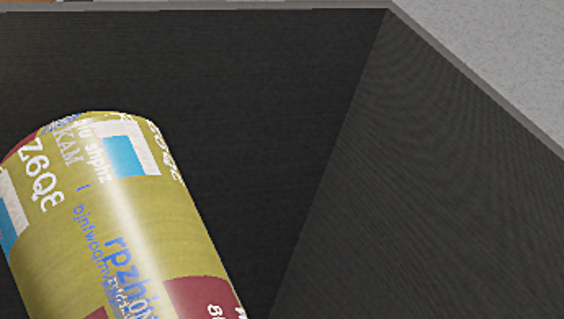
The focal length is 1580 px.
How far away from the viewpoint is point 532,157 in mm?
570

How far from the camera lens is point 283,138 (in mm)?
638

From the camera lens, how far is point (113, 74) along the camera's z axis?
567 millimetres

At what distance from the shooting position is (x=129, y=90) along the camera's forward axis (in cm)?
57.6

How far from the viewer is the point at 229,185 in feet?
2.088

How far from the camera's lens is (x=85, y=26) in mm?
547
